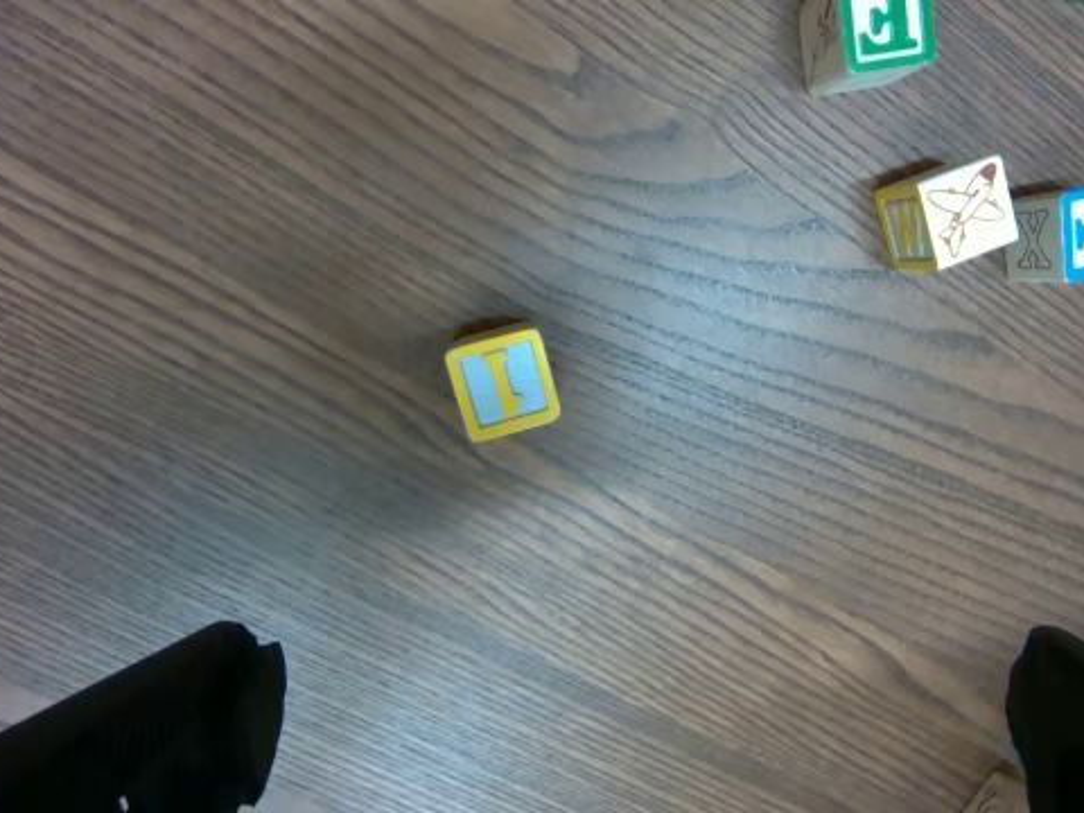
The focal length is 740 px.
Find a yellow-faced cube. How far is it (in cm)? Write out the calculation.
Position in the image: (497, 369)
Endpoints: (489, 333), (516, 431)
Size in the image = sqrt((516 - 489)^2 + (431 - 333)^2) = 102 px
Actual size: about 3.1 cm
Distance = focal length * actual size / size in the image = 740 * 3.1 / 102 = 22.5 cm
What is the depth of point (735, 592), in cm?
28.4
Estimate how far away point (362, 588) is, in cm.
26.2
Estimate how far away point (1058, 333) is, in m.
0.284
